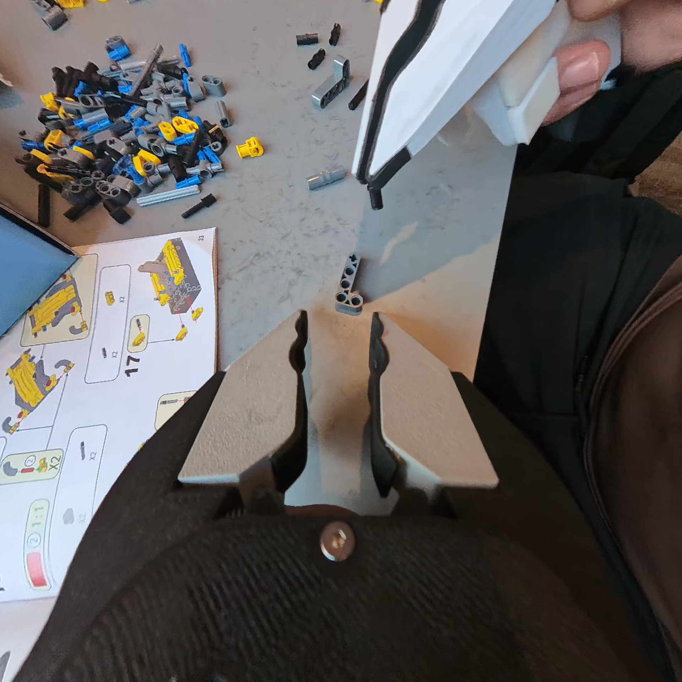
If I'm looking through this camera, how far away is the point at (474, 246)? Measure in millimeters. about 165mm
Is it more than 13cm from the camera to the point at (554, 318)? yes
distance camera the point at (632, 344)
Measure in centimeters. about 21.6cm
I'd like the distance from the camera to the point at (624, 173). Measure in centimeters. about 64.8cm
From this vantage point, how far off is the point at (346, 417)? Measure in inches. about 5.7in
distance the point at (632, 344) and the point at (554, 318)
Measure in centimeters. about 5.2cm
